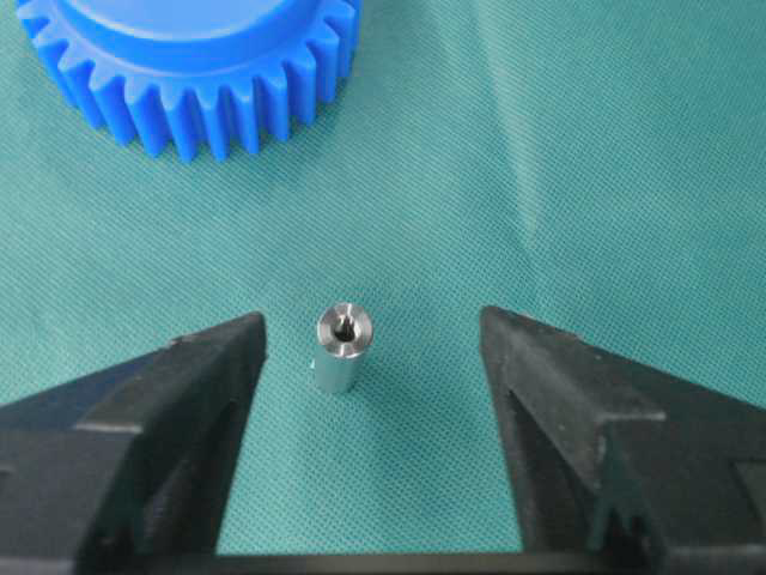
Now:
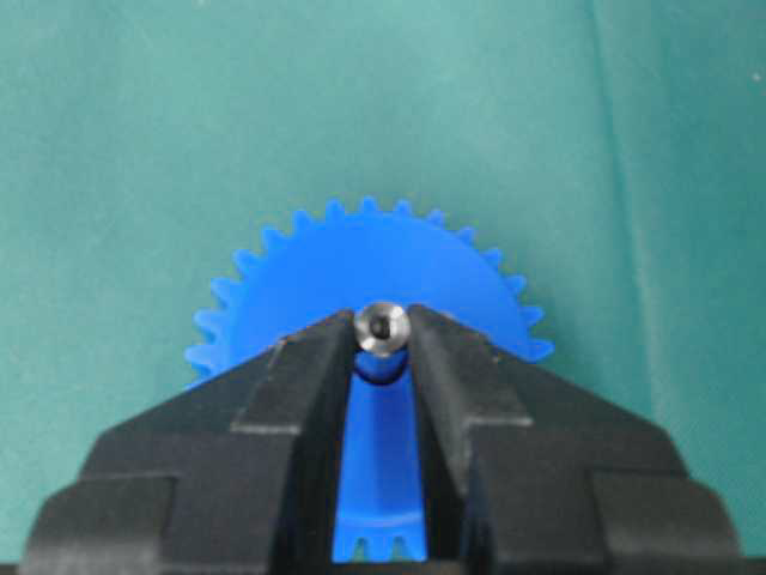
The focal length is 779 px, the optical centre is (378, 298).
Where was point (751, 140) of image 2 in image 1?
out of view
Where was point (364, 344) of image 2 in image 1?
moved
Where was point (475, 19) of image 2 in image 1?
out of view
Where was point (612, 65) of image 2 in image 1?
out of view
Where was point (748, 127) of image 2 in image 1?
out of view
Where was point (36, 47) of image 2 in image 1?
out of view
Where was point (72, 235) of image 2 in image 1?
out of view
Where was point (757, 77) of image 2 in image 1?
out of view
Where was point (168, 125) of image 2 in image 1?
out of view
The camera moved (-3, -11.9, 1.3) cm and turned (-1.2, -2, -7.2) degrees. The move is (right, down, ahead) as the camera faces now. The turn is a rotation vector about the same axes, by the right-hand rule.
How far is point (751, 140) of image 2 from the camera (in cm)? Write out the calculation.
Same point in image 1: out of view, so can't triangulate
Depth by eye ≈ 24.9 cm
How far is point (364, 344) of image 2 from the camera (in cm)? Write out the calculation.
Same point in image 1: it moved, so can't triangulate
Depth by eye ≈ 16.6 cm
